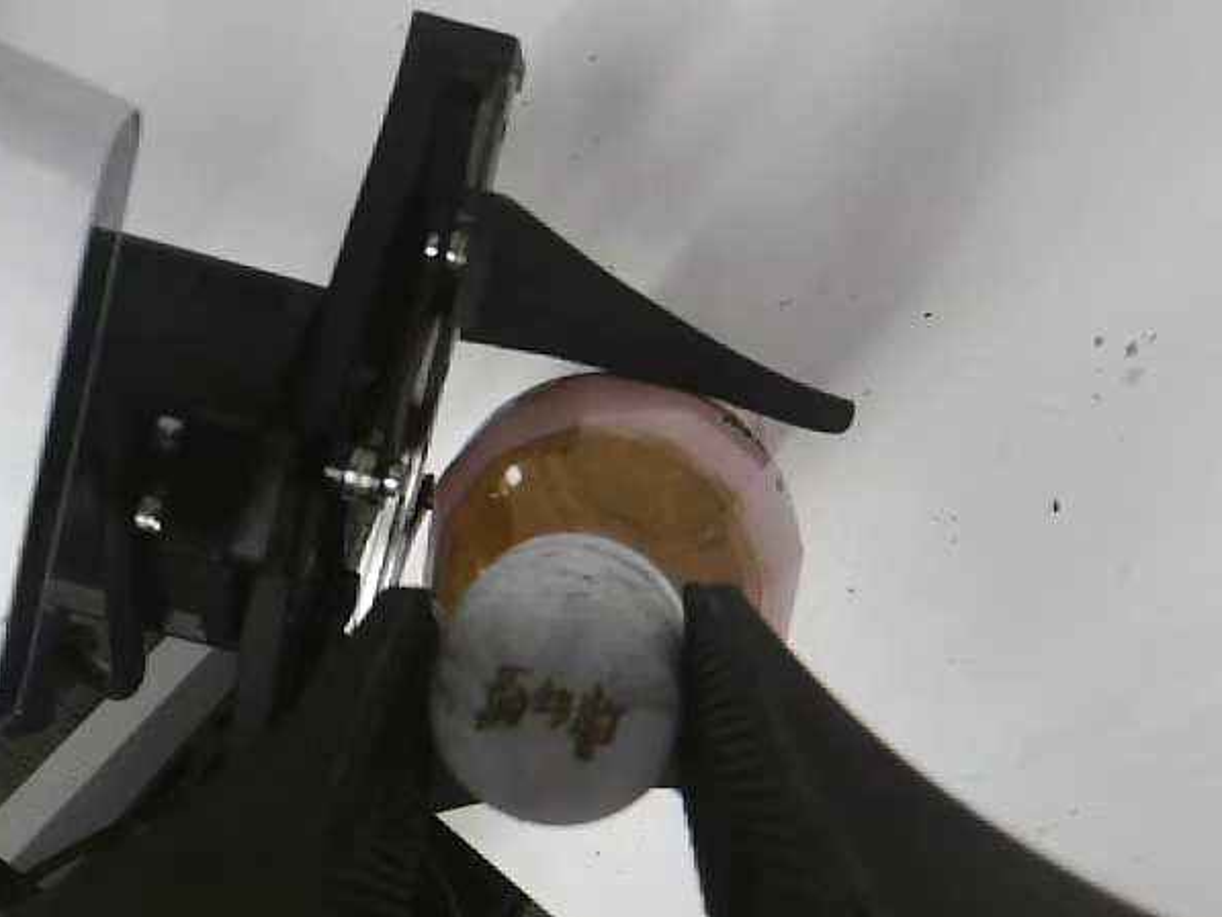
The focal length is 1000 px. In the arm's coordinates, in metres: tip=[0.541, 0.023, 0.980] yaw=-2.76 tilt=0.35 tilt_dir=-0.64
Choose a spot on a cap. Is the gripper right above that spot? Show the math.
Cap: at (563, 707)
Spot straight below the gripper: (562, 663)
Error right in the picture ≈ 0.003 m
Error up in the picture ≈ 0.001 m
Picture right, in the arm's axes = (cos(yaw), sin(yaw)) = (cos(-2.76), sin(-2.76)) = (-0.928, -0.372)
Picture up, in the arm's axes = (-sin(yaw), cos(yaw)) = (0.372, -0.928)
Move = error right × picture right + error up × picture up = 0.003 × (-0.928, -0.372) + 0.001 × (0.372, -0.928) = (-0.002, -0.002) m
Goal = tip + move = (0.541, 0.023) + (-0.002, -0.002) = (0.539, 0.021) m
Length of the move = √((-0.002)² + (-0.002)²) = 0.003 m
Lined up (within 0.02 m)? 0.003 < 0.02, so yes
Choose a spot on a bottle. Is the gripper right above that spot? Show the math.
Bottle: at (619, 482)
Spot straight below the gripper: (562, 663)
Error right in the picture ≈ 0.003 m
Error up in the picture ≈ 0.019 m
Picture right, in the arm's axes = (cos(yaw), sin(yaw)) = (cos(-2.76), sin(-2.76)) = (-0.928, -0.372)
Picture up, in the arm's axes = (-sin(yaw), cos(yaw)) = (0.372, -0.928)
Move = error right × picture right + error up × picture up = 0.003 × (-0.928, -0.372) + 0.019 × (0.372, -0.928) = (0.004, -0.019) m
Goal = tip + move = (0.541, 0.023) + (0.004, -0.019) = (0.545, 0.004) m
Length of the move = √(0.004² + (-0.019)²) = 0.019 m
Lined up (within 0.02 m)? 0.019 < 0.02, so yes
